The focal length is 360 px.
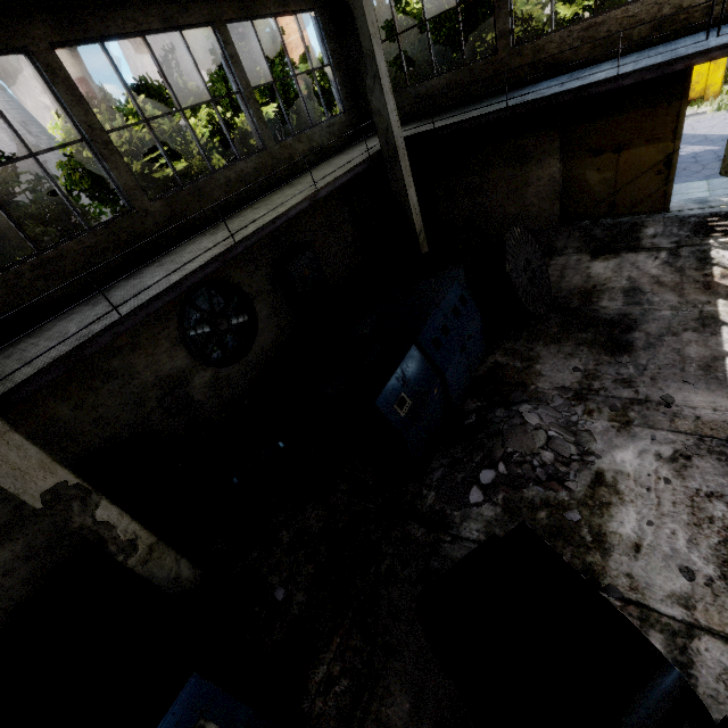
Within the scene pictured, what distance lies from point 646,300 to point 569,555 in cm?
611

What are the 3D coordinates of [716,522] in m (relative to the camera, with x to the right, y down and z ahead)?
(4.36, 1.97, 4.51)

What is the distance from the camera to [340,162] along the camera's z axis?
10078 mm

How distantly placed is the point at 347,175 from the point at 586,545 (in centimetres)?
874

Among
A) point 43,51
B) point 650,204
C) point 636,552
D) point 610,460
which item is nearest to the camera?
point 636,552

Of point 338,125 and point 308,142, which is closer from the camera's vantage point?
point 308,142

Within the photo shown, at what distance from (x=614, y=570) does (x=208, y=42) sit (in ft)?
343

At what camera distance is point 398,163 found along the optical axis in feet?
31.7

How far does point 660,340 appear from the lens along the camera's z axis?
6973 mm

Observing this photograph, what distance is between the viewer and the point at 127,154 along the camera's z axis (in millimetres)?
12312

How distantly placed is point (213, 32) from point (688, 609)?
13.2 meters

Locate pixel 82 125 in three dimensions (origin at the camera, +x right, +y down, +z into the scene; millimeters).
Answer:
(-5039, -4266, 6516)

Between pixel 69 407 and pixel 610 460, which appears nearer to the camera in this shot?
pixel 610 460

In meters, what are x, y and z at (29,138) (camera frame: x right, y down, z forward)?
(-49.44, -33.32, 53.72)

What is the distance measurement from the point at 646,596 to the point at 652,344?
4.72 m

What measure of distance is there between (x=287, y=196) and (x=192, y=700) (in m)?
8.72

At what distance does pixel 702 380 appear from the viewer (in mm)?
6051

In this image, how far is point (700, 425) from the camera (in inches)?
216

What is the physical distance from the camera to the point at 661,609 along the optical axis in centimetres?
406

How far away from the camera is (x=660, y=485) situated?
5035 mm

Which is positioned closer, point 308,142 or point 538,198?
point 308,142

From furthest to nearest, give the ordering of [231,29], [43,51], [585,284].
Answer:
[231,29] > [585,284] > [43,51]

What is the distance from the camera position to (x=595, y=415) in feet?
20.3
